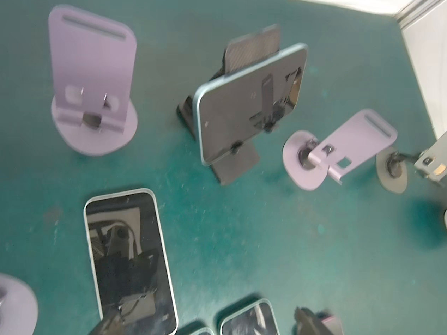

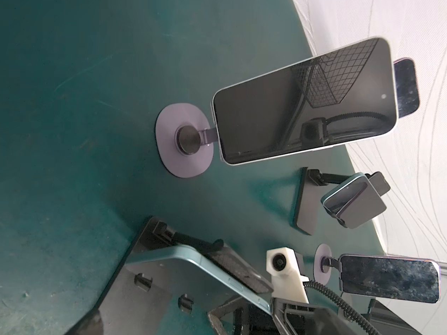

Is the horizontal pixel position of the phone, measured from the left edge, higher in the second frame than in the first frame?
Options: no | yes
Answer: yes
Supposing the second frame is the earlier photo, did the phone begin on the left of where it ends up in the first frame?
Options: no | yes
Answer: no
